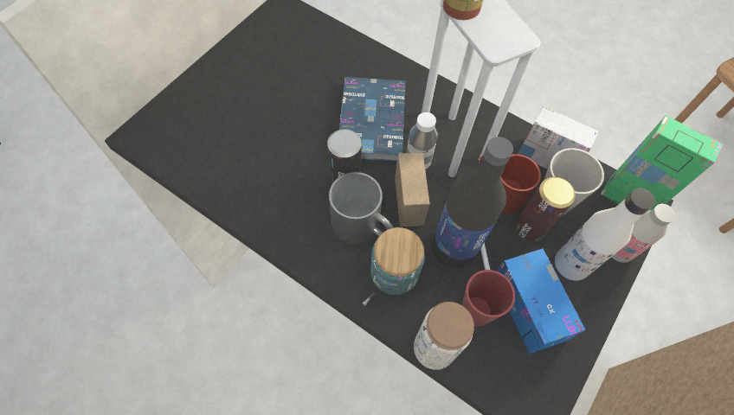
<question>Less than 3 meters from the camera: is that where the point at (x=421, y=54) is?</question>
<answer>Yes.</answer>
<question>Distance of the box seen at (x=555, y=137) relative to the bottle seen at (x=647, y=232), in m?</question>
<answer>approx 0.208 meters</answer>
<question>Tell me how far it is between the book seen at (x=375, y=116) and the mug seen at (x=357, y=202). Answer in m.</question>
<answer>I'd say 0.178 meters.</answer>
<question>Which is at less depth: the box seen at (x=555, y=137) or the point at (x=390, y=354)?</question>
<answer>The box seen at (x=555, y=137), by the look of it.</answer>
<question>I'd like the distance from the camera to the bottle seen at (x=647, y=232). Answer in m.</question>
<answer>I'd say 0.756 meters.</answer>
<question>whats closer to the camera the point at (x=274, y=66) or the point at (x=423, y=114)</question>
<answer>The point at (x=423, y=114) sits closer.</answer>
